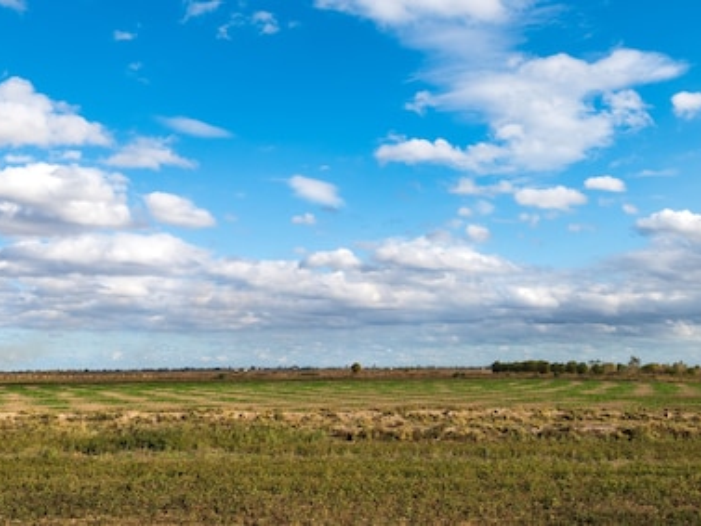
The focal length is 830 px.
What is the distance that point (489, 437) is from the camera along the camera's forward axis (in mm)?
35695

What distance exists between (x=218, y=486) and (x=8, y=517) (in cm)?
562

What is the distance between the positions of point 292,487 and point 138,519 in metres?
4.98

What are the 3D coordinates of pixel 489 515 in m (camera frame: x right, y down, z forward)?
(3.15, 5.71, 18.58)

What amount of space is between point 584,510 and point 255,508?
7658 millimetres

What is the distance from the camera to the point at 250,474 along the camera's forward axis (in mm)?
24107

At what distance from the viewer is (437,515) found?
18457 millimetres

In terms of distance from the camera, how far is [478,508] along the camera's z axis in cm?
1925

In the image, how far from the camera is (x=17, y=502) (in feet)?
65.6

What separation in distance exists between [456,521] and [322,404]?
54171 mm

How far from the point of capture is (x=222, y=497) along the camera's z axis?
20.7 metres

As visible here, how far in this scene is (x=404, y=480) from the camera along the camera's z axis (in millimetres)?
22932

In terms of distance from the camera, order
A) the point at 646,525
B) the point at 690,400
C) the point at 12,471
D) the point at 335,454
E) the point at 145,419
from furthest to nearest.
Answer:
the point at 690,400
the point at 145,419
the point at 335,454
the point at 12,471
the point at 646,525

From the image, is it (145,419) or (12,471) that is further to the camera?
(145,419)

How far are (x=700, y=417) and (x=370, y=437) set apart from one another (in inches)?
816

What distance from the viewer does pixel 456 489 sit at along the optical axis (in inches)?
851

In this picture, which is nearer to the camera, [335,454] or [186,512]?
[186,512]

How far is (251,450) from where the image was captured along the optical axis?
3167 centimetres

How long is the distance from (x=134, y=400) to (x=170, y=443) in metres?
48.0

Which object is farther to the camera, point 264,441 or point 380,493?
point 264,441

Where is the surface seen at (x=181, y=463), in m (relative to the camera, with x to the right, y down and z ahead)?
(-5.47, 6.51, 26.80)

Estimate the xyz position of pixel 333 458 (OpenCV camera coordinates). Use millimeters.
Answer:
(-577, 6776, 28636)

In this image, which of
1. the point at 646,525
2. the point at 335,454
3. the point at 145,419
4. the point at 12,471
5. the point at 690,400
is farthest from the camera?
the point at 690,400
